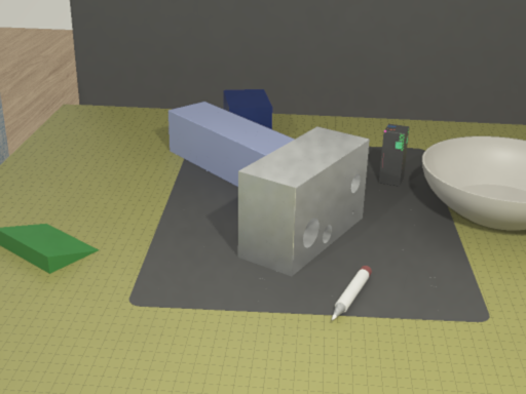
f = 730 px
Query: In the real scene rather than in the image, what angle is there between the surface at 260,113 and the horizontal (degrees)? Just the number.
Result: 89
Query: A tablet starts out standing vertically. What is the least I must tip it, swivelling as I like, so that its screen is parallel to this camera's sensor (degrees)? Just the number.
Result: 26
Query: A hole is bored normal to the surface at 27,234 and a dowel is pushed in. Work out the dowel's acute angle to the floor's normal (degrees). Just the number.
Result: 17
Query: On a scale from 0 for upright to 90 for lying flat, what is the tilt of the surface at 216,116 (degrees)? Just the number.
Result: 90
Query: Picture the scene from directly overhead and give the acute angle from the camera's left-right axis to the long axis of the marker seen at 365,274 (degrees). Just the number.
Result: 64
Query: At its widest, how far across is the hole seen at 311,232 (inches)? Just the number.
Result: 1.2
